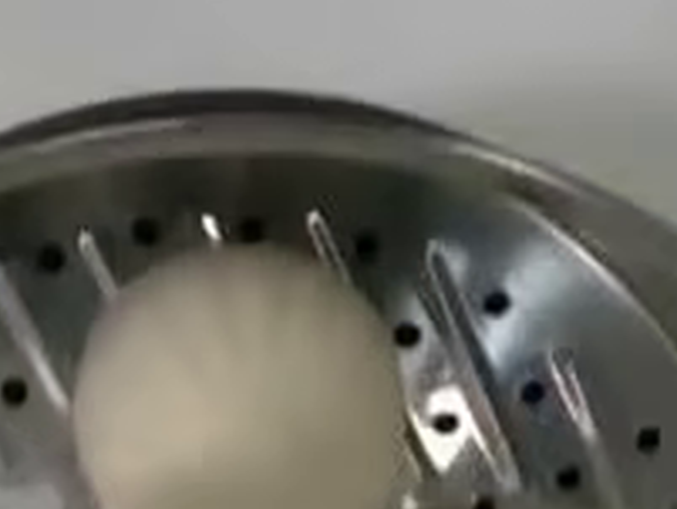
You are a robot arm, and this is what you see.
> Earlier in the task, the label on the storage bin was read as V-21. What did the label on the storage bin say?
It said V-21.
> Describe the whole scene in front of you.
A shiny, round metal dish with small dark holes and raised ridges fills much of the view. A smooth, pale beige rounded object, rather blurry, sits over its lower left part. Behind the rim is a plain light grey surface.
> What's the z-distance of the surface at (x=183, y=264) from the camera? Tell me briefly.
24.2 centimeters.
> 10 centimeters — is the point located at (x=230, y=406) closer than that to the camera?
No.
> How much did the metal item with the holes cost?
I can't tell its price from the photo.
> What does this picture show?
It shows a blurry, pale rounded object in front of a shiny metal dish with holes and ridges, against a plain grey background.
